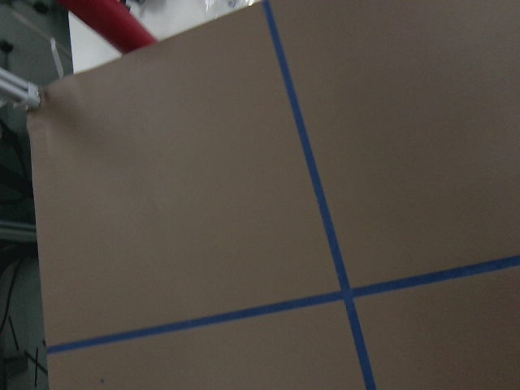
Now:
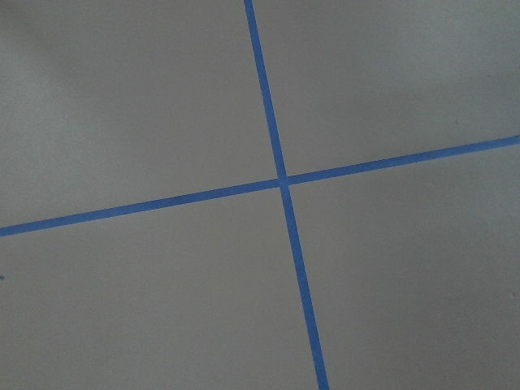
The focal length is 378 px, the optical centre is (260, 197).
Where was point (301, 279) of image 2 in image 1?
out of view
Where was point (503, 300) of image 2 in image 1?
out of view
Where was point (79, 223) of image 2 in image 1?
out of view
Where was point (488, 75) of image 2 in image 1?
out of view
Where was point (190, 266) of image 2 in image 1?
out of view
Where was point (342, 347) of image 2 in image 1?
out of view
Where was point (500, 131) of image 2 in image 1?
out of view
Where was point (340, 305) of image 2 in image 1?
out of view
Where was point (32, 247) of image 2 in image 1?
out of view
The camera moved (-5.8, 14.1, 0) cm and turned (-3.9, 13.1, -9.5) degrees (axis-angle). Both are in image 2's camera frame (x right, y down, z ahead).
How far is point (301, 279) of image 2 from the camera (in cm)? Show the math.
In image 1: out of view, so can't triangulate
Estimated depth ≈ 39.7 cm
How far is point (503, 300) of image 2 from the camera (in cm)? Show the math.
In image 1: out of view, so can't triangulate
Estimated depth ≈ 38.5 cm
